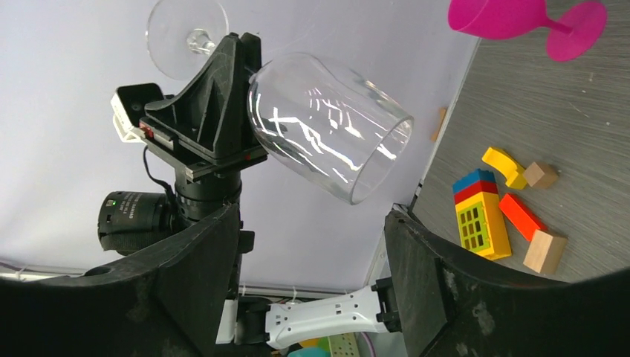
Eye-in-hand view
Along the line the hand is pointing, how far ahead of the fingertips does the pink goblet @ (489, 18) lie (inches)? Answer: 11.6
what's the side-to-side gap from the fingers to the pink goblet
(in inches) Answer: right by 7.9
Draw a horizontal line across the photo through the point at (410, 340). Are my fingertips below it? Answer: no
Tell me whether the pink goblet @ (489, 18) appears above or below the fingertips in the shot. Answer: above
